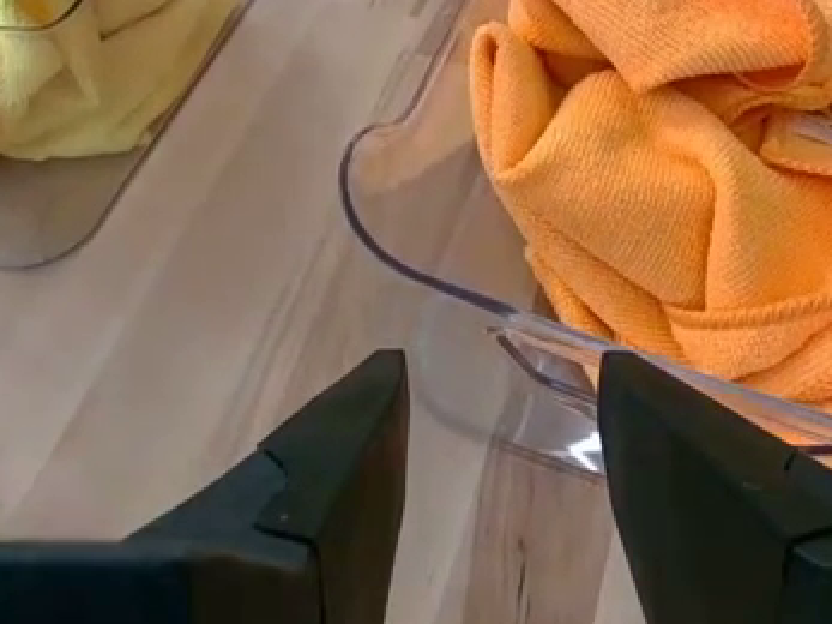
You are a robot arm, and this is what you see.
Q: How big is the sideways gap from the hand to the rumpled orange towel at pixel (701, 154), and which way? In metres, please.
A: Close to 0.068m right.
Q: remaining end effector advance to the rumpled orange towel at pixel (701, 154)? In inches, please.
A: The rumpled orange towel at pixel (701, 154): 5.4in.
